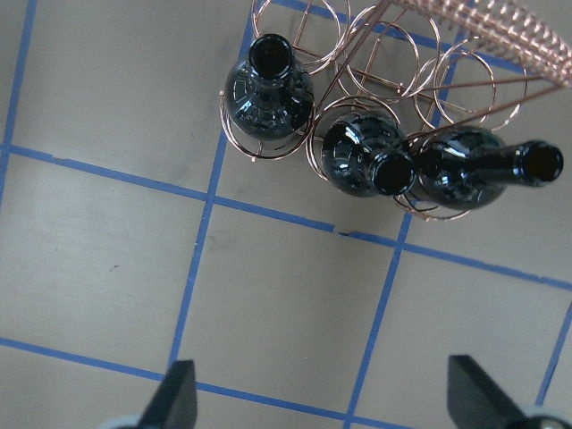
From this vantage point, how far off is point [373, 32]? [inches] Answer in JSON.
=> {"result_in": 18.9}
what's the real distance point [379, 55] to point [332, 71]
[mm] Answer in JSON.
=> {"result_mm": 58}
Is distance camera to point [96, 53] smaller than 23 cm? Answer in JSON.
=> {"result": false}
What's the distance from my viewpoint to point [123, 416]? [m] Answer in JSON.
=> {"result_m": 0.538}
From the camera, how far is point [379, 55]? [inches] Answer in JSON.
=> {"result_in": 19.0}
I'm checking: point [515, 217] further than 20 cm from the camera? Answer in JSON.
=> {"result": true}
